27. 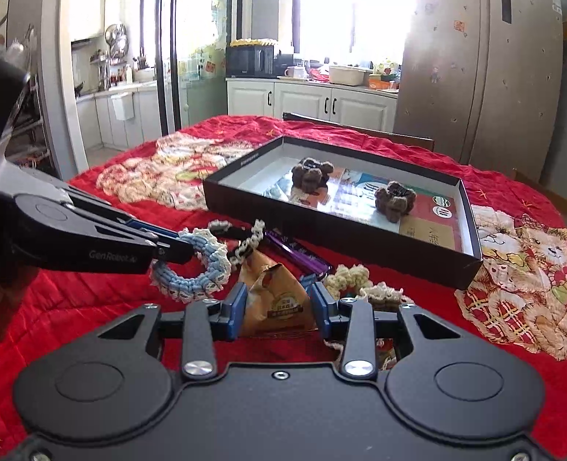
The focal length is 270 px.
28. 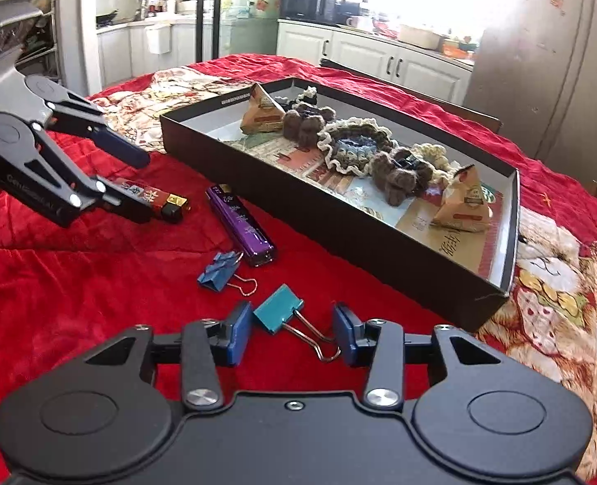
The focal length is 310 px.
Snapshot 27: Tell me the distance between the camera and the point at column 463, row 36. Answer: 83.5 cm.
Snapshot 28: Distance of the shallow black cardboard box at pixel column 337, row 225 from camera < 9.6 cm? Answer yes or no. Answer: No.
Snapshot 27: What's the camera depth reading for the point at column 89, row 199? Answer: 17.1 cm.
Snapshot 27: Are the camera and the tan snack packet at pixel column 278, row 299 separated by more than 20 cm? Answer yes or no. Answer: No.
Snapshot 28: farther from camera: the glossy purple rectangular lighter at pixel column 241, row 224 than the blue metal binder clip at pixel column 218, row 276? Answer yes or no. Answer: Yes.
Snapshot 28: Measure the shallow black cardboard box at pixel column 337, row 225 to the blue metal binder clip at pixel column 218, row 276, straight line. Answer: 8.0 cm.
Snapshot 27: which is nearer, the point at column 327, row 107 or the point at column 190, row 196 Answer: The point at column 190, row 196.
